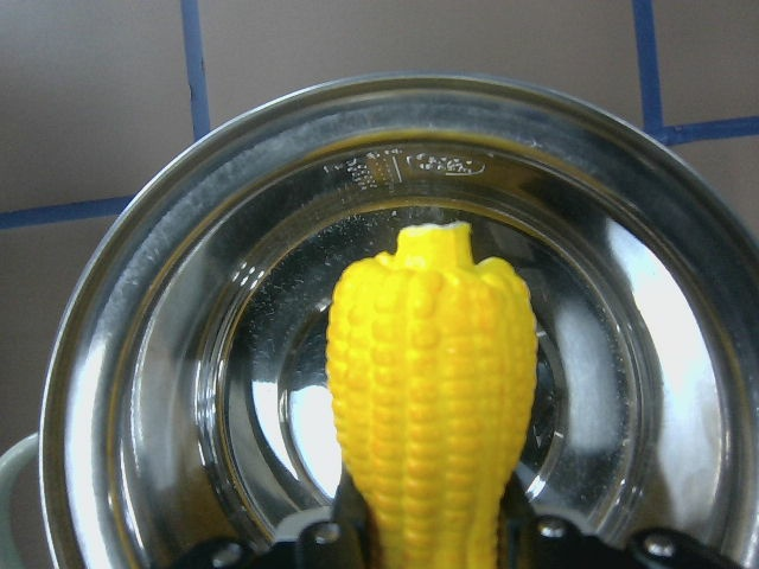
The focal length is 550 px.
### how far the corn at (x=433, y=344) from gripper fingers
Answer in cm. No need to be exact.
I'd put it at 5 cm.

